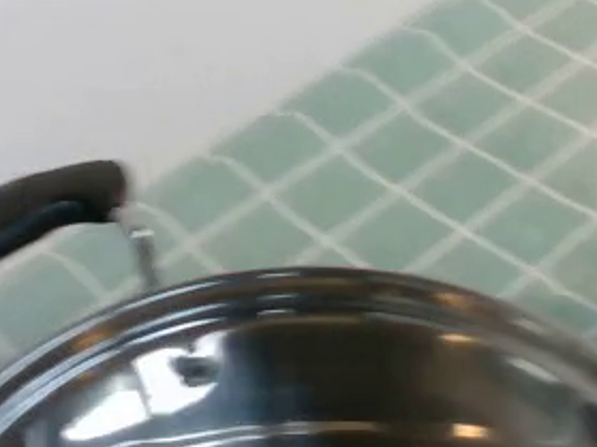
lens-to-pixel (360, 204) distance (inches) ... 22.2
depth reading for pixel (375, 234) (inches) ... 21.7
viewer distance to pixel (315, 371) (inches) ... 16.6
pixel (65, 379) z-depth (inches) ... 15.5
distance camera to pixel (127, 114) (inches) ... 21.6
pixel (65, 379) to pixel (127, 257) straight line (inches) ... 6.1
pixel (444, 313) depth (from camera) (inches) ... 15.7
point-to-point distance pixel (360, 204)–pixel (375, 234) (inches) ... 0.8
